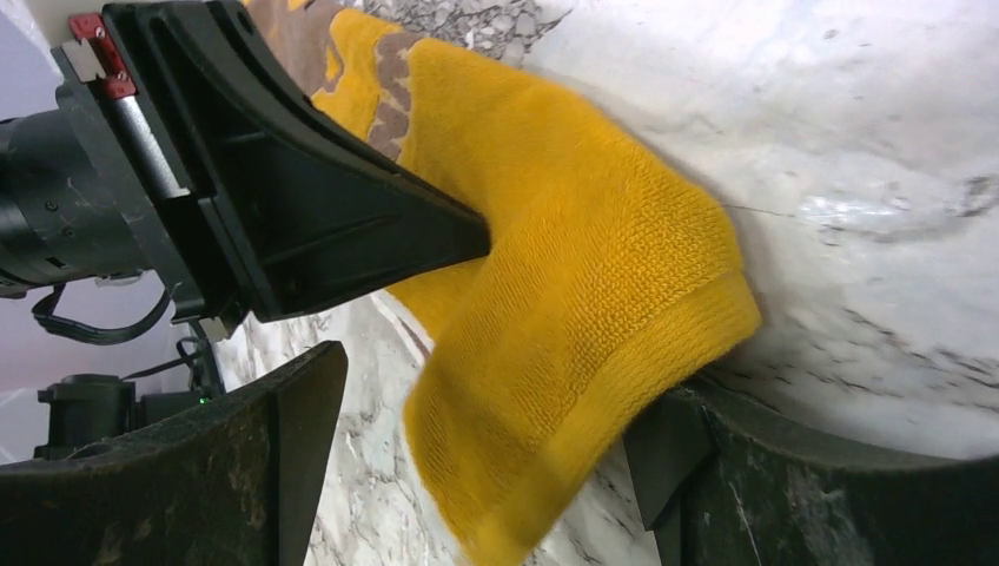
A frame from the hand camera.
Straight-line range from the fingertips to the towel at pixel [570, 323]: 0.028m.
